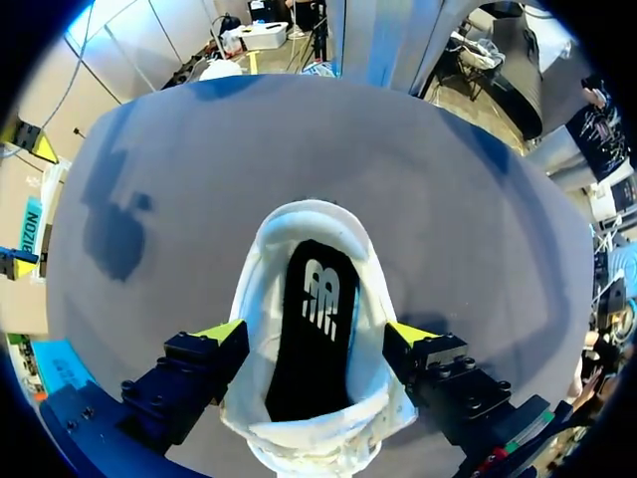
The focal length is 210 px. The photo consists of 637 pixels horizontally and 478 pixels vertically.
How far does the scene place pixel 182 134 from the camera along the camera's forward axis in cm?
23.9

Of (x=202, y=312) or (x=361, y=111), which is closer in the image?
(x=202, y=312)

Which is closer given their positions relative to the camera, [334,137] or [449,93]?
[334,137]

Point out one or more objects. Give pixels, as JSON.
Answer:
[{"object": "black insole", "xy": [316, 329]}]

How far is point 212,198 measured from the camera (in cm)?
21.6

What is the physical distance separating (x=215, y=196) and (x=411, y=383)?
0.794 feet

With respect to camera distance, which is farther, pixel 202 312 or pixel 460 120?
pixel 460 120

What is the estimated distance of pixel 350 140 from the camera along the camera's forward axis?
0.224m

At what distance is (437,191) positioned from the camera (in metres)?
0.210

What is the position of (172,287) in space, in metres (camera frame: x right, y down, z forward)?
(-0.167, 0.050, 0.198)

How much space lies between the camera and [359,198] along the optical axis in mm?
210

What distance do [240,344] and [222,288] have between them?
0.122 meters

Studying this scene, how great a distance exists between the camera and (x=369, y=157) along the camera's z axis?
219 mm

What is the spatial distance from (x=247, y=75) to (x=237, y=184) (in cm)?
22.6

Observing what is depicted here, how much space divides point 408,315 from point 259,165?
0.742 feet

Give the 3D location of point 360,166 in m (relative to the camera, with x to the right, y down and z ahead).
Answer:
(0.048, -0.085, 0.217)

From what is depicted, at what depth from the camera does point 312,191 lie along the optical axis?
0.700ft

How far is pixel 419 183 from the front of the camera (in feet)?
0.697
